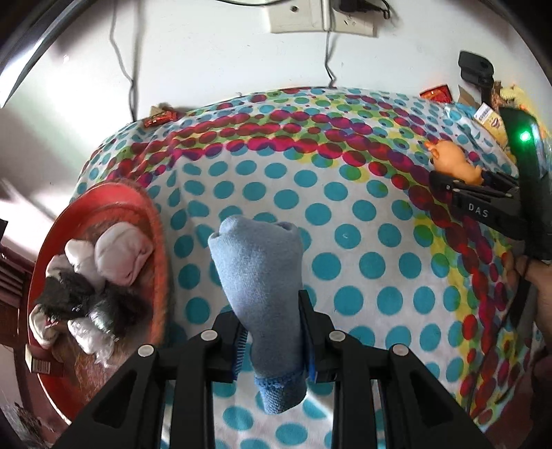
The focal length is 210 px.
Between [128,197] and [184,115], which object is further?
[184,115]

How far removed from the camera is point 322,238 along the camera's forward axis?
0.181 meters

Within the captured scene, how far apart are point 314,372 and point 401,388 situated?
3.2cm

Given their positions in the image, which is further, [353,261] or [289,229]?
[353,261]

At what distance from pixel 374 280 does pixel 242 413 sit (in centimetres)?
15.3

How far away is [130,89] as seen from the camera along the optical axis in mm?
251

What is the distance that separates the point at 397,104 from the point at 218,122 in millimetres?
311

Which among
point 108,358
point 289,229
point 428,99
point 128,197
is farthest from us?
point 428,99

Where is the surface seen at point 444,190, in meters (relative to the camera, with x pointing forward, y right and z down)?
(0.185, 0.205, -0.056)

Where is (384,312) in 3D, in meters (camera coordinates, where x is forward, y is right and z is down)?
(0.146, 0.090, 0.059)

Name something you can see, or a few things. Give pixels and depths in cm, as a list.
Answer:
- dotted cloth [345, 235]: 18.0 cm
- red tray [159, 241]: 15.6 cm
- blue sock [259, 276]: 8.3 cm

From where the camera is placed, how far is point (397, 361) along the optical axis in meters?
0.055

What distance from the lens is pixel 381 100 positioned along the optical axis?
0.275 m

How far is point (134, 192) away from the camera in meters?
0.196

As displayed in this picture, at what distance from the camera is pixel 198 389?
4.7cm

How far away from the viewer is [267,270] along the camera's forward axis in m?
0.084

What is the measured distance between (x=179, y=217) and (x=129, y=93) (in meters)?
0.303

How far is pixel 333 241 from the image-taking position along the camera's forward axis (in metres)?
0.179
